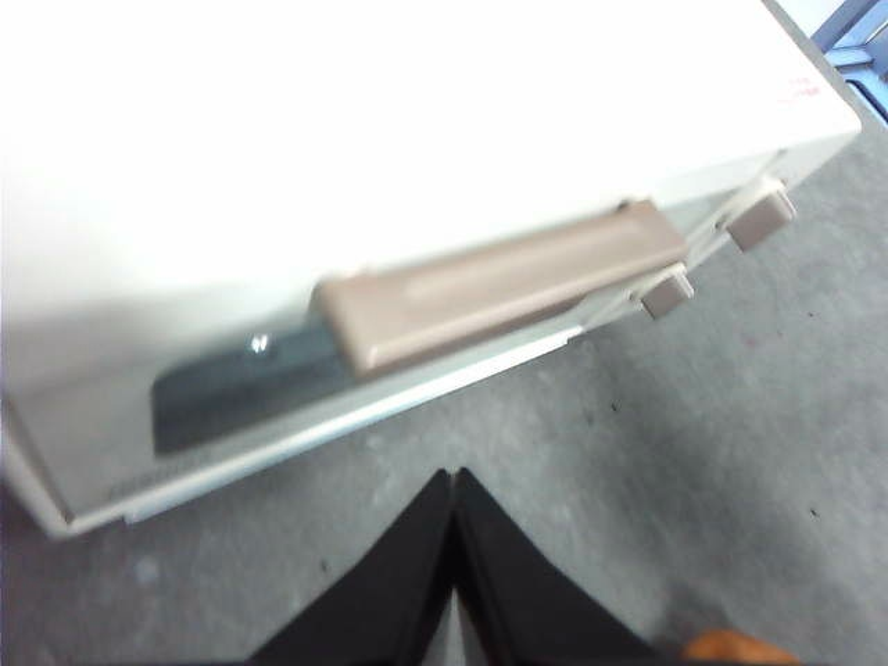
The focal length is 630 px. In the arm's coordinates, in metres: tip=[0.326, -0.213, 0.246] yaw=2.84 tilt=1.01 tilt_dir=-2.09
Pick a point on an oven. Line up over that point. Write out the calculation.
Oven: pixel (346, 140)
Going straight down, the gripper lands at: (301, 657)
Error right in the image ≈ -0.031 m, ignoring height (the point only appears right of the landing spot because of the viewpoint)
Error up in the image ≈ 0.090 m
Image right, in the arm's axes = (cos(yaw), sin(yaw)) = (cos(2.84), sin(2.84)) = (-0.955, 0.297)
Image up, in the arm's axes = (-sin(yaw), cos(yaw)) = (-0.297, -0.955)
Move = error right · image right + error up · image up = -0.031 · (-0.955, 0.297) + 0.090 · (-0.297, -0.955) = (0.003, -0.095) m
Goal = tip + move = (0.326, -0.213) + (0.003, -0.095) = (0.329, -0.308) m
Length of the move = √(0.003² + (-0.095)²) = 0.095 m
Lined up to begin with (within 0.02 m)? 0.095 ≥ 0.02, so no
